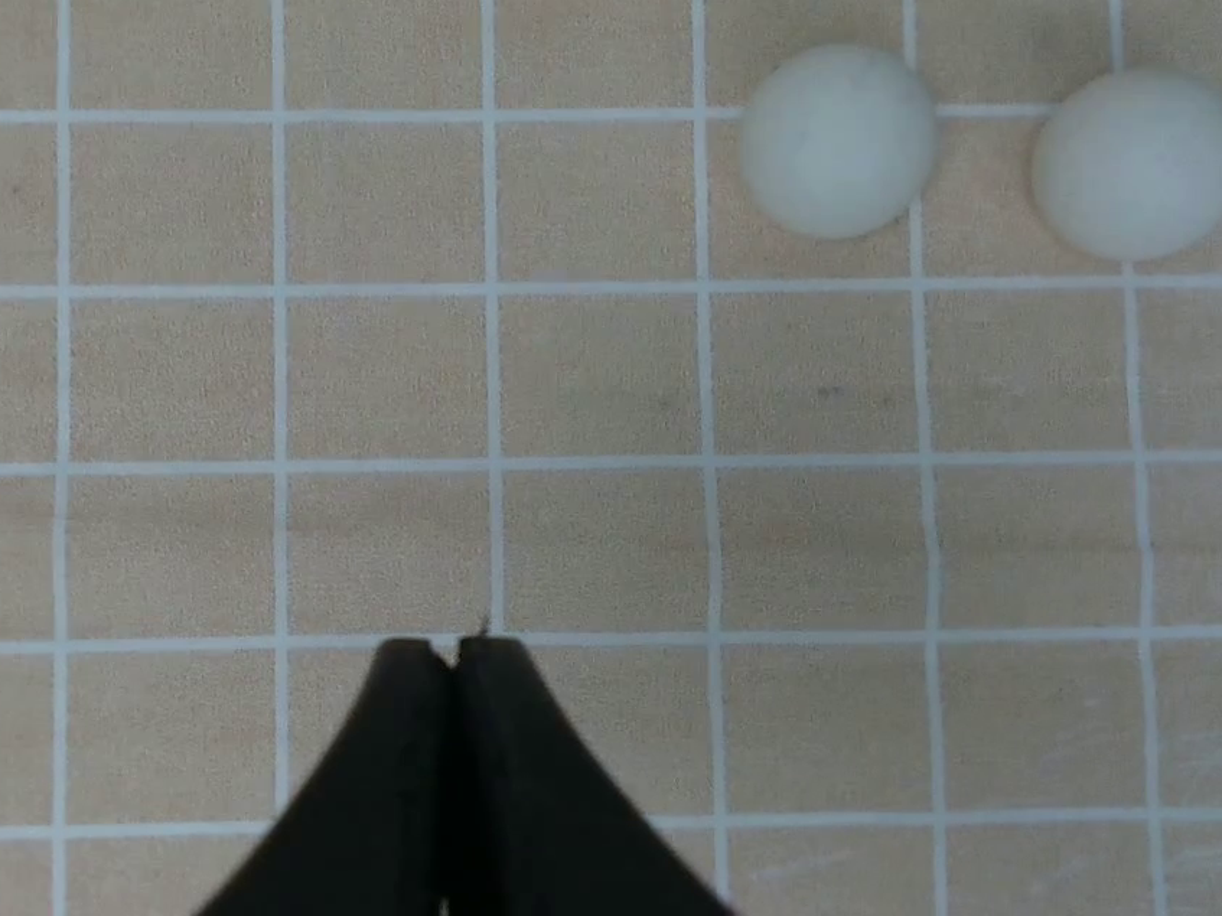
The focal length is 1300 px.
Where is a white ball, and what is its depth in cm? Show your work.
Pixel: (1139, 153)
Opposite edges: (1139, 69), (1139, 260)
Size in the image = 260 − 69 = 191 px
True size ≈ 3.8 cm
Distance from the camera = focal length × true size ÷ size in the image = 1300 × 3.8 ÷ 191 = 25.9 cm
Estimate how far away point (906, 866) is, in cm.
28.5
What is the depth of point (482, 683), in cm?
10.4
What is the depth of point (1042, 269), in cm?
29.4
